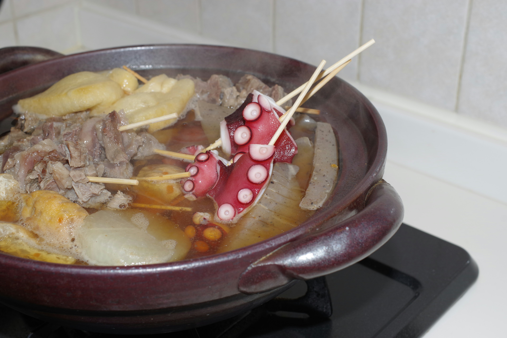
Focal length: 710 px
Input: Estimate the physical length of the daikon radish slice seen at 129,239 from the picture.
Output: 0.080 m
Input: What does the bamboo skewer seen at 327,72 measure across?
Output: 0.003 m
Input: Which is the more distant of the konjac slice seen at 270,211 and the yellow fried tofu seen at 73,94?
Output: The yellow fried tofu
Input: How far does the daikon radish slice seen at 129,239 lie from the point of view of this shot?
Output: 0.495 m
